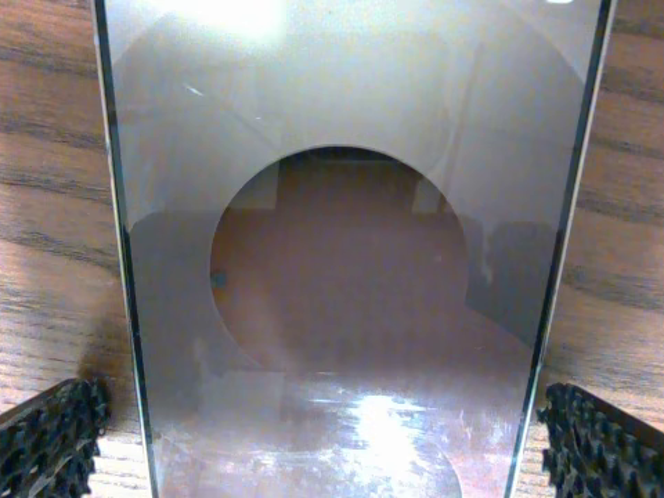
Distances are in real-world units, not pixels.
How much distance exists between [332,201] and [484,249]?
3.1 cm

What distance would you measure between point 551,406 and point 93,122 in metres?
0.106

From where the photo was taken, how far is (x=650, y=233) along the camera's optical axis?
0.088 meters

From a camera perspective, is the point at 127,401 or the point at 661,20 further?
the point at 127,401

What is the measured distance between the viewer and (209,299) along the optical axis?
0.089 meters

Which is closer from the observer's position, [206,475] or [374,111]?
[374,111]

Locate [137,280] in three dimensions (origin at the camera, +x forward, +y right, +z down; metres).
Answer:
(0.088, -0.038, 0.006)

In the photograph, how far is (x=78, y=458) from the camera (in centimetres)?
8.6

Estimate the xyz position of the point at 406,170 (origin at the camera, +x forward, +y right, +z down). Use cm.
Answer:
(8.2, 1.3, -1.4)

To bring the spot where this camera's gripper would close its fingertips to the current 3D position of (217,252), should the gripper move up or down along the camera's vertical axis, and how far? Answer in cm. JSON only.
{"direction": "up", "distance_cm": 3.3}

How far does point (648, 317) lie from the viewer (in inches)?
3.67

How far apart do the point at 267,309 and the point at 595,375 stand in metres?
0.073

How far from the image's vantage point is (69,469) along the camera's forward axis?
0.084m

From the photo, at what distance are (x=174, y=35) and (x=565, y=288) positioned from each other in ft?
0.285

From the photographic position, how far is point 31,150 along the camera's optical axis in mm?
81

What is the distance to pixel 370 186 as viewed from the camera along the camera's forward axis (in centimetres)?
8.2

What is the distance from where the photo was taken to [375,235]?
8.5cm

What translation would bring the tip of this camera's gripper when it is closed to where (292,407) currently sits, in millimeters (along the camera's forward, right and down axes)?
(0, -8, 0)

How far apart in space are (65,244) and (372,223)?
0.194 ft

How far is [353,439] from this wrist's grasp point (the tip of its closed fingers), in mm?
10

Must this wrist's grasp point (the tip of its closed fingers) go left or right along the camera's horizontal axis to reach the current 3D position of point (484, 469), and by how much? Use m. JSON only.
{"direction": "right", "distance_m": 0.036}

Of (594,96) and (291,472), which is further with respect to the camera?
(291,472)

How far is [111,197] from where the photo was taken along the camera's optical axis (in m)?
0.084

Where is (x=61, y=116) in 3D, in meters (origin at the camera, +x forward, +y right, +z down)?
(0.079, -0.048, -0.023)

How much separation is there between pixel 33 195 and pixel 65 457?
4.9 centimetres
